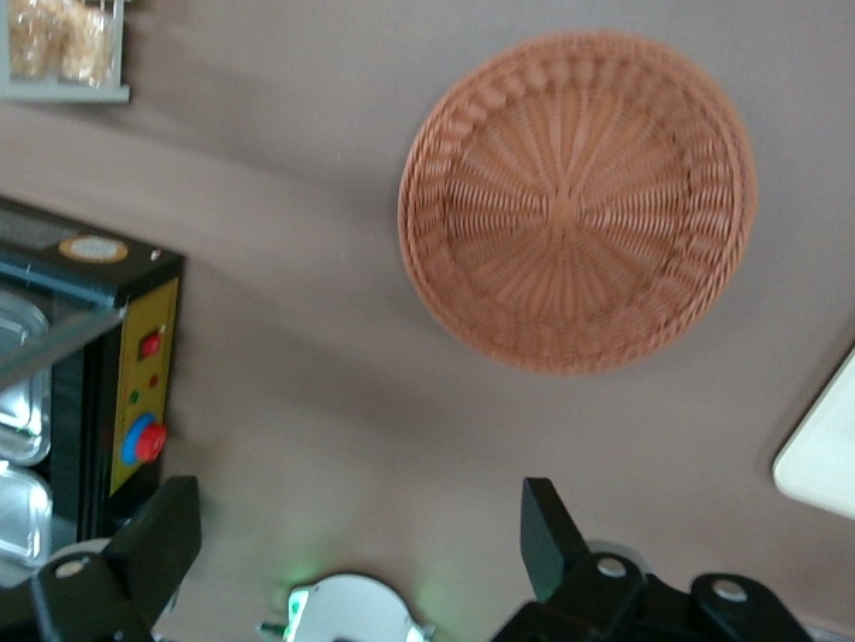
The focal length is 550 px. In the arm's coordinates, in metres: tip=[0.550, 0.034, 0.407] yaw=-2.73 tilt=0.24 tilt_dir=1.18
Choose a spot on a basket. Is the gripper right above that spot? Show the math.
Basket: at (579, 189)
Where the gripper would land: (460, 232)
Error right in the picture: about 0.108 m
Error up in the picture: about 0.042 m
Picture right, in the arm's axes = (cos(yaw), sin(yaw)) = (cos(-2.73), sin(-2.73)) = (-0.916, -0.400)
Picture up, in the arm's axes = (-sin(yaw), cos(yaw)) = (0.400, -0.916)
Move = error right * picture right + error up * picture up = 0.108 * (-0.916, -0.400) + 0.042 * (0.400, -0.916) = (-0.082, -0.082) m
Goal = tip + move = (0.550, 0.034) + (-0.082, -0.082) = (0.468, -0.048) m
Distance to move = sqrt((-0.082)^2 + (-0.082)^2) = 0.116 m
Lined up (within 0.02 m)? 0.116 >= 0.02, so no
